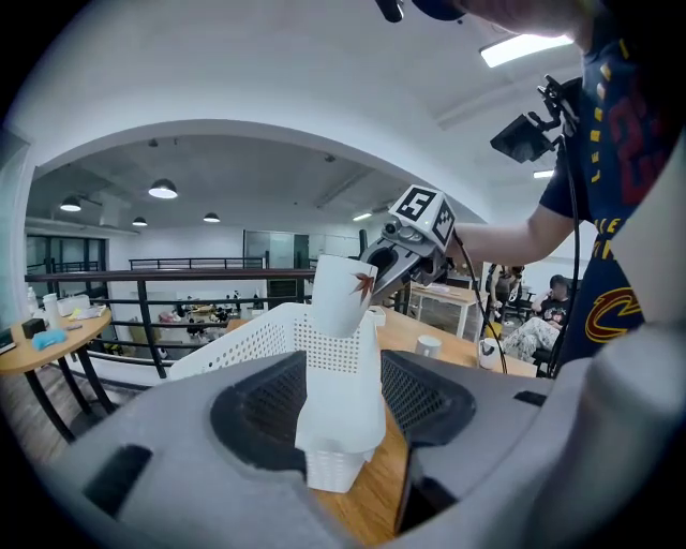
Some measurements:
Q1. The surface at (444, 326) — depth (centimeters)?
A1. The surface at (444, 326) has a depth from the camera of 246.5 cm.

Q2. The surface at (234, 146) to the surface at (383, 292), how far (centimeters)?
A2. The vector from the surface at (234, 146) to the surface at (383, 292) has a length of 408.3 cm.

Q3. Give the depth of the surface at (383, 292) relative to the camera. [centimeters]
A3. Measured from the camera, the surface at (383, 292) is 22.0 cm away.

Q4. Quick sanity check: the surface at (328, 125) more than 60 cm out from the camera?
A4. Yes

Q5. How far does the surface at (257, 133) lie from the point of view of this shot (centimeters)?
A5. The camera sees the surface at (257, 133) at a depth of 99.7 cm.

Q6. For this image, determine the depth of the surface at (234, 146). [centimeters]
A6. The surface at (234, 146) lies at roughly 242.3 cm from the camera.

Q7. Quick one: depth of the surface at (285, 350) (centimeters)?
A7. The surface at (285, 350) appears at a camera distance of 42.9 cm.

